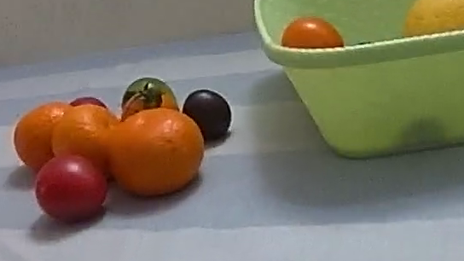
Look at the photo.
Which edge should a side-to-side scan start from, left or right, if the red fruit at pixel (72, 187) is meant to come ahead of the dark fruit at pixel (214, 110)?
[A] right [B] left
[B]
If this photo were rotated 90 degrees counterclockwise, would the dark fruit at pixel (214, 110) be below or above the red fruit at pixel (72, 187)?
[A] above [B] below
[A]
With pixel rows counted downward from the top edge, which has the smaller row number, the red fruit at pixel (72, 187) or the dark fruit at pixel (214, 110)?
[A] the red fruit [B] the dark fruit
[B]
